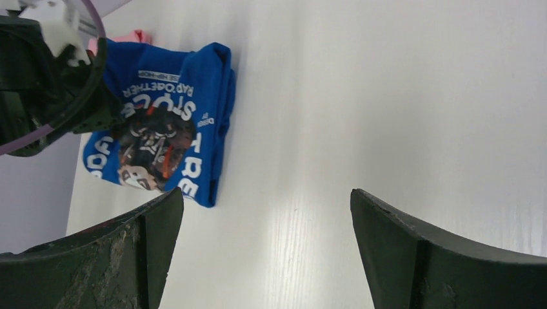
What's the range from the camera to the spot at [117, 196]?
(A) 11 inches
(B) 22 inches
Answer:
B
Where along the depth axis is the spot at [274, 290], counting from the camera?
(A) 25 inches
(B) 13 inches
Answer:
B
How far back from the lens is the spot at [419, 127]?
(A) 10 inches
(B) 29 inches
(C) 50 inches
(D) 17 inches
Answer:
A
Pick the nearer of the spot at [363, 148] and the spot at [480, 134].
(A) the spot at [363, 148]
(B) the spot at [480, 134]
Answer:
B
Judge whether the spot at [85, 59] lies more than 7.4 inches away from the camera.
(A) Yes
(B) No
Answer:
A
Work out how far the spot at [14, 62] is from the camera's viewpoint.
(A) 10 inches
(B) 6 inches
Answer:
A
Can you estimate how far the spot at [480, 134] is from the spot at [274, 290]?
(A) 6 inches
(B) 10 inches
Answer:
B
